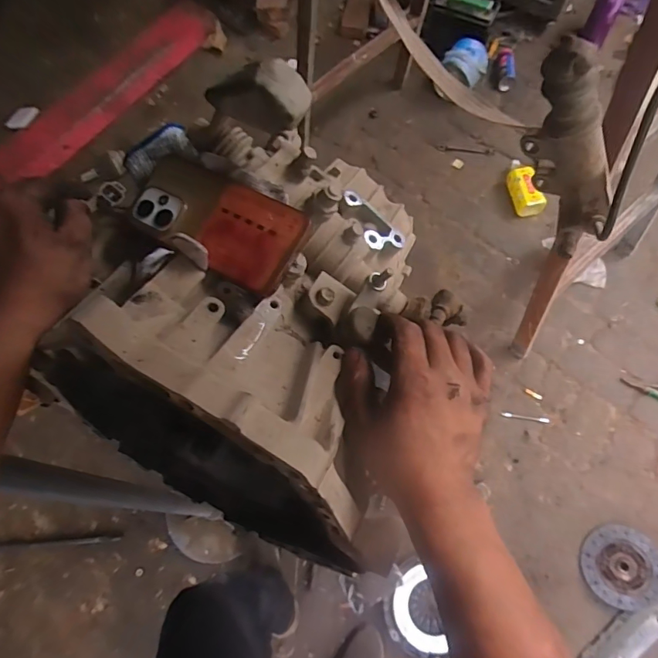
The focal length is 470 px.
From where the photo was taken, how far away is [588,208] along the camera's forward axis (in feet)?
0.990

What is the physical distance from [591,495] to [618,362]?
414mm

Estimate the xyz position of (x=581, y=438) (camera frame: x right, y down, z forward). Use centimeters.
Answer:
(75.1, 32.5, 134.2)

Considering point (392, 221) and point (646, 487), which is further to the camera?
point (646, 487)

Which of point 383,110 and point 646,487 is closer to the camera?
point 646,487

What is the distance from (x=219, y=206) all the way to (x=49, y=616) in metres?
1.363

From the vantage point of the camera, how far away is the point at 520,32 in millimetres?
1857

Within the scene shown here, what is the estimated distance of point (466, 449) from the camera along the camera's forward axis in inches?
13.33

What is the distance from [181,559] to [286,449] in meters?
1.192

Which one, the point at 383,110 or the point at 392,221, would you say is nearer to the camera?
the point at 392,221

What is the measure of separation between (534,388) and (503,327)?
0.693 ft

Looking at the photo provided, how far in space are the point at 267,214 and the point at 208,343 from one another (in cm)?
11.6

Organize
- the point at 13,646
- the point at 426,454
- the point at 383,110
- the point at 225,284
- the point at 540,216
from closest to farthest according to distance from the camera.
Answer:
1. the point at 426,454
2. the point at 225,284
3. the point at 13,646
4. the point at 540,216
5. the point at 383,110

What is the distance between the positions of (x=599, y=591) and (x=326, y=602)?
2.404 ft

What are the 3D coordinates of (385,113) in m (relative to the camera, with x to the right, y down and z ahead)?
(0.229, -0.857, 1.892)

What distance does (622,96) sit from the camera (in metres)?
0.729

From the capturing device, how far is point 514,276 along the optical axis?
1.561 metres

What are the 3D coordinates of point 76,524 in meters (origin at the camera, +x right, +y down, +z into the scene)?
(-0.713, 0.552, 1.310)

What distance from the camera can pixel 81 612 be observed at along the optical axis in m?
1.223

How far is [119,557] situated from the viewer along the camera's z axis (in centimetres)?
127.5

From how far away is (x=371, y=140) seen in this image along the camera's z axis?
1.835m

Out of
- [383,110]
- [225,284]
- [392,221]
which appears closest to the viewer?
[225,284]

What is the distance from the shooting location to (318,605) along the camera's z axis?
1.229 m
